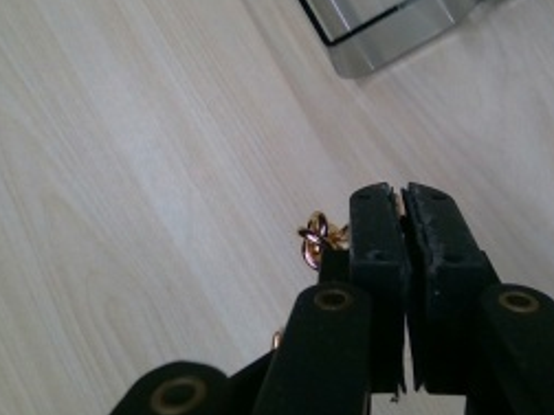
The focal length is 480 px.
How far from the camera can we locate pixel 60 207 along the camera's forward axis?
211 millimetres

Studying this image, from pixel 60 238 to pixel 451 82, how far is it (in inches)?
6.72

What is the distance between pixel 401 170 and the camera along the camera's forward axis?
0.181 meters

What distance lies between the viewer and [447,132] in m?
0.178

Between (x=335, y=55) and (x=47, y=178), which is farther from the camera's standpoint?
(x=47, y=178)

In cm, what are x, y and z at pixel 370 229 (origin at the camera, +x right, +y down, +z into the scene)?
(1.7, 0.4, 8.6)

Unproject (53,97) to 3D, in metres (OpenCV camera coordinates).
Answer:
(-0.093, -0.047, 0.215)

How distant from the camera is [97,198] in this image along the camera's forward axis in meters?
0.208

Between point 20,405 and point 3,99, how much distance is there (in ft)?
0.415

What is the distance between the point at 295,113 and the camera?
0.191 m

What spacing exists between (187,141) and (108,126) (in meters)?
0.035

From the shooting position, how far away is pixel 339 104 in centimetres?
18.8

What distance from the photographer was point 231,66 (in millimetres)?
198

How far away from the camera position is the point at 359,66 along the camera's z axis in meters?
0.172

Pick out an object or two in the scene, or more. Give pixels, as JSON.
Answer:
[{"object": "small gold-coloured metal charm", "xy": [315, 238]}]

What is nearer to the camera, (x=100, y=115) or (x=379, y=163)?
(x=379, y=163)

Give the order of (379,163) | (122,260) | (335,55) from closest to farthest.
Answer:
(335,55), (379,163), (122,260)

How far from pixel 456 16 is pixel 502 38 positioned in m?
0.022
